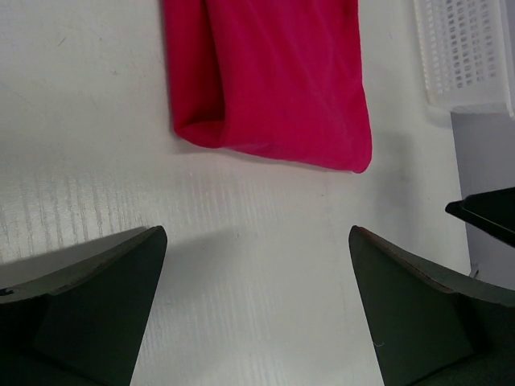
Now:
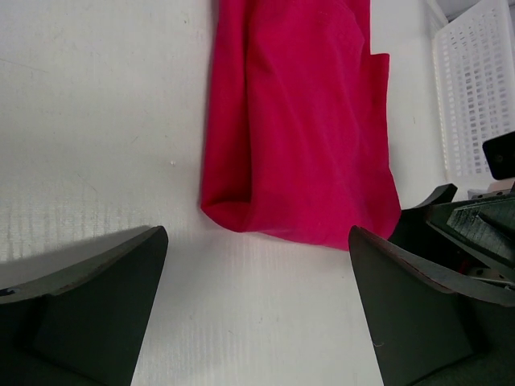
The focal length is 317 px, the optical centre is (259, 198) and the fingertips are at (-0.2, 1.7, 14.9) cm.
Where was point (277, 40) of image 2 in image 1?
out of view
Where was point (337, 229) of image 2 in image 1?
[316, 144]
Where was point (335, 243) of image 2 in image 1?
[316, 160]
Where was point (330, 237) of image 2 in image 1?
[309, 153]
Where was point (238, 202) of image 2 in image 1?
[211, 121]
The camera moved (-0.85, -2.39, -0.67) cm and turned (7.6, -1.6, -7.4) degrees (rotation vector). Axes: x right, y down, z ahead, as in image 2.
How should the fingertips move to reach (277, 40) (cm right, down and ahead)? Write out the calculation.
Match in image 1: out of view, so can't triangulate
Depth ≈ 19.4 cm
Right of the camera = (x − centre x) × depth / focal length = (277 − 259) × 19.4 / 317 = 1.1 cm
Down from the camera = (y − centre y) × depth / focal length = (40 − 198) × 19.4 / 317 = -9.7 cm
Offset = (right, down, depth) − fingertips = (1.1, -9.7, 19.4) − (-0.2, 1.7, 14.9) = (1.3, -11.4, 4.5) cm
If I closed now, would that point be between the fingertips? no
